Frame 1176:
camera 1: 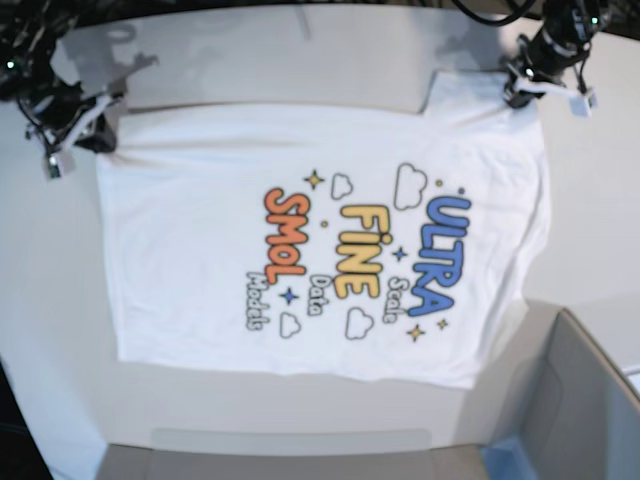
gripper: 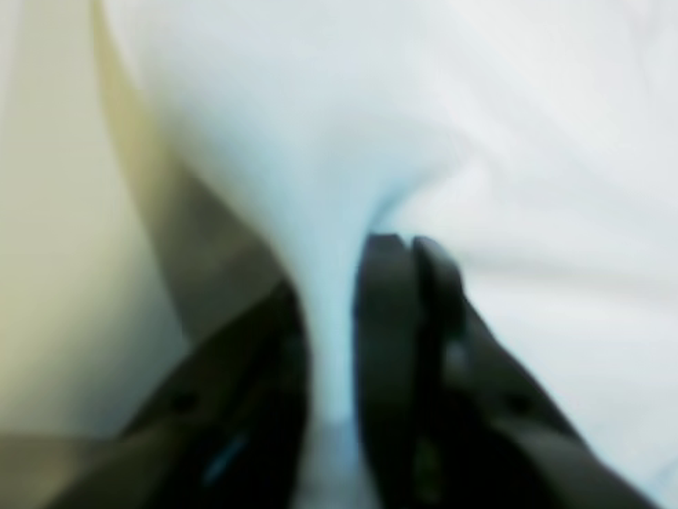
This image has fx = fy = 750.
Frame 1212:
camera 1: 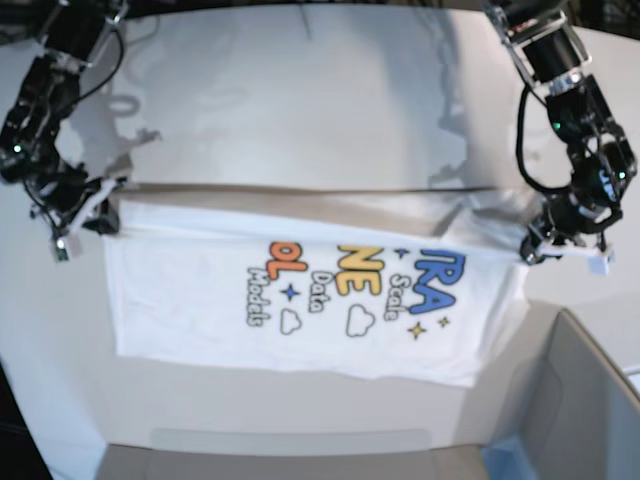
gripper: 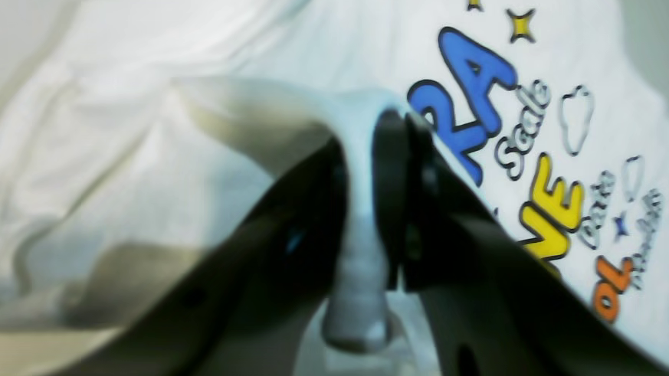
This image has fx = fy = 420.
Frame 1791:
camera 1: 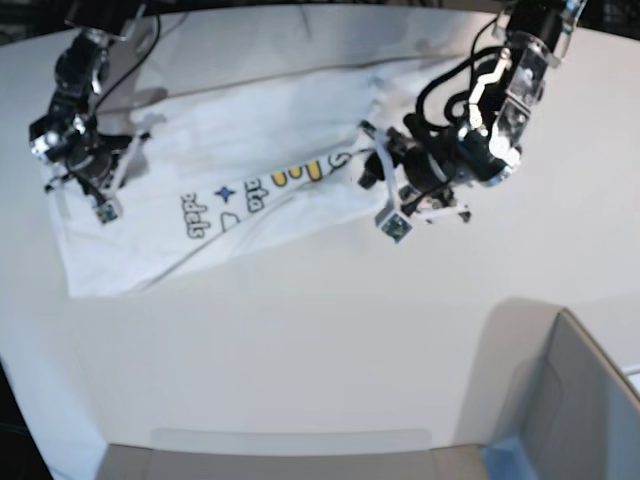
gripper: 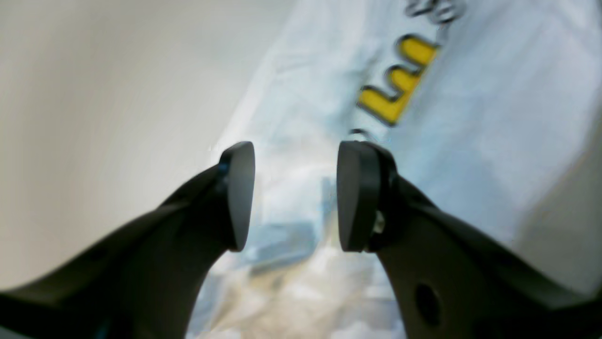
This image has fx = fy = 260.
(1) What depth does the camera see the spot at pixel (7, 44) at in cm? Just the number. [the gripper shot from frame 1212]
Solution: 13.4
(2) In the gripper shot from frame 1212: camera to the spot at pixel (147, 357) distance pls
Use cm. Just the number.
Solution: 5.7
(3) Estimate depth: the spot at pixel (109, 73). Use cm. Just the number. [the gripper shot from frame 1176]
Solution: 11.7
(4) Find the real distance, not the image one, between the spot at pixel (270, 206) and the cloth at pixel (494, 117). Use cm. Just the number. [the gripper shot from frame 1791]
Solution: 18.9
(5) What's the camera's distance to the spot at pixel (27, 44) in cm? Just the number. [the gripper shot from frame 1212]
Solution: 13.6
